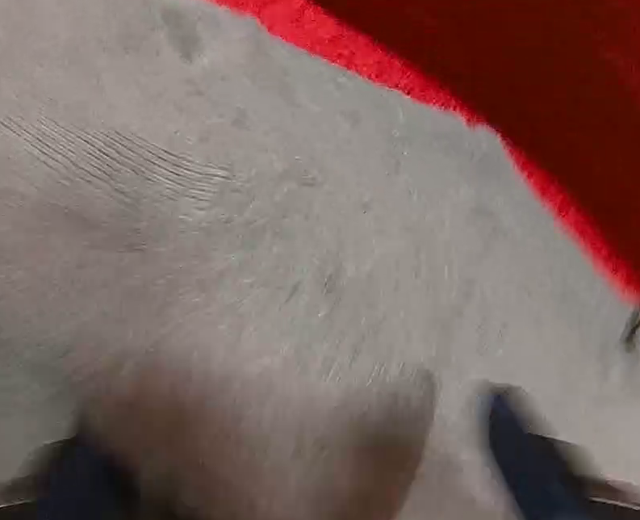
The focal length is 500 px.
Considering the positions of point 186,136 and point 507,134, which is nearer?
point 186,136

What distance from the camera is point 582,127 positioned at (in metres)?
0.213

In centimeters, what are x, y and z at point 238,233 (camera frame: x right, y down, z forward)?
(-2.7, -0.9, 16.2)

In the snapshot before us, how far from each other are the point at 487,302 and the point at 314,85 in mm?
115

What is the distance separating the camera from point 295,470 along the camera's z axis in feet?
0.464

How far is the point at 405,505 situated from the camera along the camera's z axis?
0.487ft

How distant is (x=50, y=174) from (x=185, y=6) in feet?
0.340

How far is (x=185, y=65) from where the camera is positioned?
180 millimetres

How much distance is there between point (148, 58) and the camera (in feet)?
0.576

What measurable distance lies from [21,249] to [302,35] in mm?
166

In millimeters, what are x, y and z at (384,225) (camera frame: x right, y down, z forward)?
(24, -13, 185)

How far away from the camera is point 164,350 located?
0.140 metres

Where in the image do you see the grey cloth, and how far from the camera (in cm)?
(193,228), 15.6 cm

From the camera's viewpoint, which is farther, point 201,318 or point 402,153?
point 402,153

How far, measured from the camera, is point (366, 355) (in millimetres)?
162

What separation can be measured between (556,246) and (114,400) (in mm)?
201

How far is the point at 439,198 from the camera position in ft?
0.665

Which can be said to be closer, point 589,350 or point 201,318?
point 201,318
